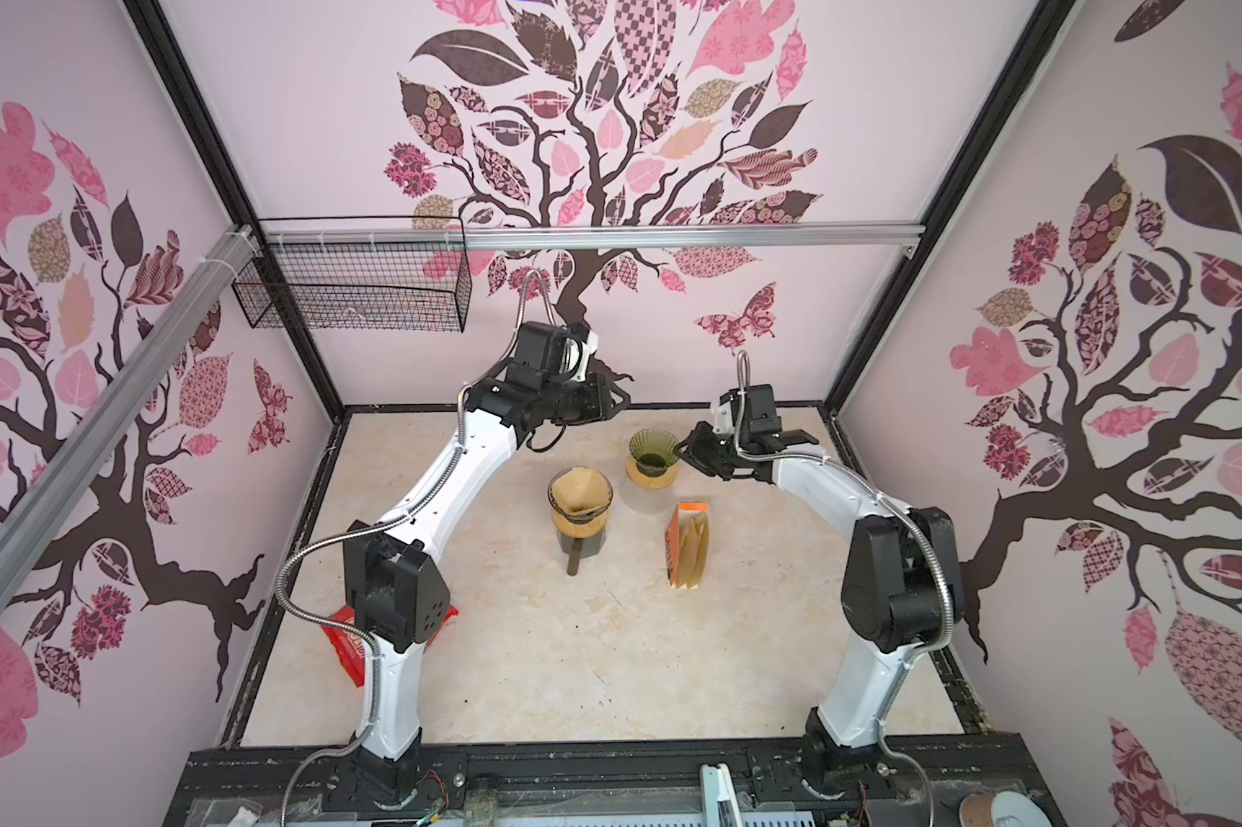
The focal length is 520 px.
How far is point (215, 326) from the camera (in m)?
0.842
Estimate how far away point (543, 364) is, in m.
0.659
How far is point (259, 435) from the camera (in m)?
0.969
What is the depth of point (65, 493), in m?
0.551
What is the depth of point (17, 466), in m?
0.536
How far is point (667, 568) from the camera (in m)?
0.969
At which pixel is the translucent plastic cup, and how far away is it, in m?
(639, 500), 1.036 m
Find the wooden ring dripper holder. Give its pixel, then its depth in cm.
(580, 531), 90.4 cm
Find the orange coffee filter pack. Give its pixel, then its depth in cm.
(688, 534), 91.7 cm
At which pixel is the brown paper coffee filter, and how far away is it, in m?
(578, 488), 0.905 m
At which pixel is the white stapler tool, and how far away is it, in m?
(724, 824), 0.705 m
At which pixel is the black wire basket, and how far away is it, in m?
(393, 286), 0.814 m
